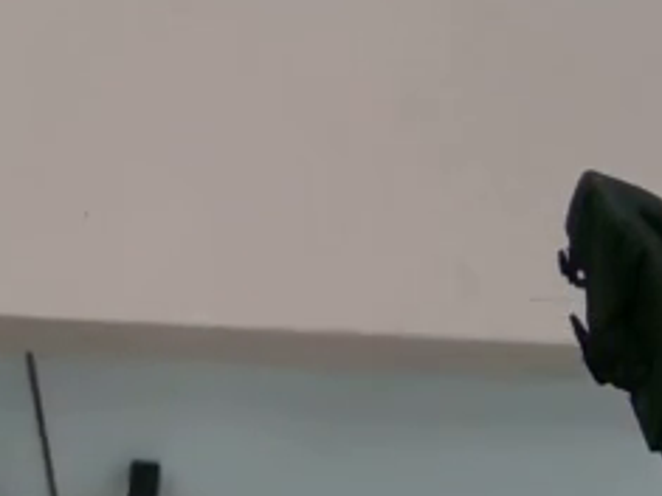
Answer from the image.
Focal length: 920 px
Is it point x=643, y=66 or point x=367, y=345 that's closer to the camera?
point x=367, y=345
depth from camera for point x=32, y=29
Report lengths in cm. Just the number.
40
Determine the additional camera distance of point x=516, y=469 over point x=105, y=345. Report lengths in cm. Just the number.
5
